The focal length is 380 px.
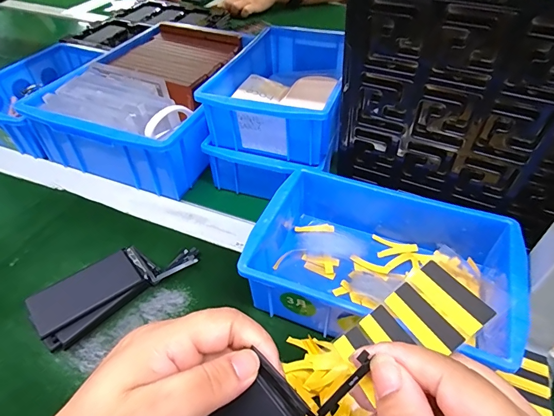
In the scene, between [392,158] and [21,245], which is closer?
[392,158]

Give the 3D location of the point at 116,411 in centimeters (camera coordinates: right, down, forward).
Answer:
(-6.2, 7.9, 14.6)

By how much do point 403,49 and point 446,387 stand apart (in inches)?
8.21

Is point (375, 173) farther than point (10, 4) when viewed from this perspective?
No

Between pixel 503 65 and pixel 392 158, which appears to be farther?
pixel 392 158

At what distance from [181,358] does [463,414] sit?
11.5 centimetres

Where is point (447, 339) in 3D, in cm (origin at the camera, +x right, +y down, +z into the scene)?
(7.3, 5.7, 16.2)

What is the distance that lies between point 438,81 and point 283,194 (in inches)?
5.95

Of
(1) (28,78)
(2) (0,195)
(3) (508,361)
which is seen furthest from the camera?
(1) (28,78)

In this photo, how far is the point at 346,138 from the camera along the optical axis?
1.113 ft

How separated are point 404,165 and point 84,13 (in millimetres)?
920

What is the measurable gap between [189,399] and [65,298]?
0.665ft

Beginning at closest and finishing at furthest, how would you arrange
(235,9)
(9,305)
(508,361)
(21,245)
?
(508,361) → (9,305) → (21,245) → (235,9)

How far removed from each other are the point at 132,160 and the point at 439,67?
308 millimetres

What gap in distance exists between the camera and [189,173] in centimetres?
41.8

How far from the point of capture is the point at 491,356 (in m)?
0.232

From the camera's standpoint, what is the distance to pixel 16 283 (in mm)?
344

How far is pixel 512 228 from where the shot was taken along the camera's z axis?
30.1 cm

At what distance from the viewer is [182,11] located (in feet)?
2.626

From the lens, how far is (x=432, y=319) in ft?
0.562

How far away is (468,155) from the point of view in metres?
0.292

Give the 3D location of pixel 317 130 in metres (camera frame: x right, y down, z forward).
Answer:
(0.036, -0.070, 0.338)

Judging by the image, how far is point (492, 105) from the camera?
25.6 cm
